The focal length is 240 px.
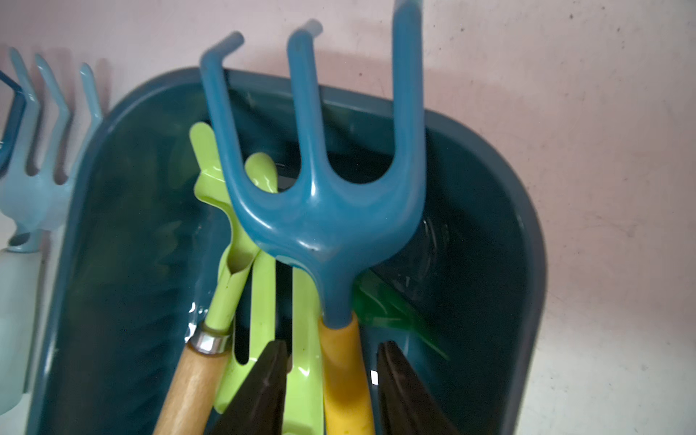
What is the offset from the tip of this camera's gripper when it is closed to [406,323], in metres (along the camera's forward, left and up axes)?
(0.043, -0.039, -0.006)

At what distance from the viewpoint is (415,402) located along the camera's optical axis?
6.6 centimetres

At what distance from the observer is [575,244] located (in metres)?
0.133

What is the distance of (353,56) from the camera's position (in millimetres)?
147

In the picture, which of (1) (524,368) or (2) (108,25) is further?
(2) (108,25)

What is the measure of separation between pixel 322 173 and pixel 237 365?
0.113 m

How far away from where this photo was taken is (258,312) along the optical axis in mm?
125

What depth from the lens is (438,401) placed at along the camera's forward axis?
12.4 cm

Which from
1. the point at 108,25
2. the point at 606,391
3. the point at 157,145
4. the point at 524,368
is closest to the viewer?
the point at 524,368

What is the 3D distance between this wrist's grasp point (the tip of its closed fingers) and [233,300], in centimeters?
6.1

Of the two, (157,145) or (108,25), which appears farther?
(108,25)

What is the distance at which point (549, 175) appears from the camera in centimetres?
13.5

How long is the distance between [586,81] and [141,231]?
0.247 metres

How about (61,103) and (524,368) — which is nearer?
(524,368)

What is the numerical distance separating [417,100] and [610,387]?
0.178 m

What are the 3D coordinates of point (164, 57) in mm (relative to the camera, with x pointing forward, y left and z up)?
(160, 113, 99)

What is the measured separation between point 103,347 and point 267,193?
0.386 ft

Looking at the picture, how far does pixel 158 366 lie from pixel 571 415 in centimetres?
23.9

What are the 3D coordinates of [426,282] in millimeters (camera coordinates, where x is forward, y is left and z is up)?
(139, -52, -35)

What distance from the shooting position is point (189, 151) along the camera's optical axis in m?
0.122

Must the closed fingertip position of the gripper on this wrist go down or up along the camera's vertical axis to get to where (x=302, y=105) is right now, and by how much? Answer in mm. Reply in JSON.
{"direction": "up", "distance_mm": 85}

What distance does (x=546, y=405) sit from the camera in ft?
0.440

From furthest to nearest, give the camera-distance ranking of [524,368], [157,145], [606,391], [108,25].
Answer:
[108,25] > [606,391] > [157,145] > [524,368]

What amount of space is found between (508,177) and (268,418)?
99mm

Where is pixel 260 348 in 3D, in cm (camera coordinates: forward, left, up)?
(12.5, 3.9, -6.3)

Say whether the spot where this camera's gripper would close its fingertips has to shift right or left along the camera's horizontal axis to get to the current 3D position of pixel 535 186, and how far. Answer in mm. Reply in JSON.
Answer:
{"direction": "right", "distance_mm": 111}

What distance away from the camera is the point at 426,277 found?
5.47 inches
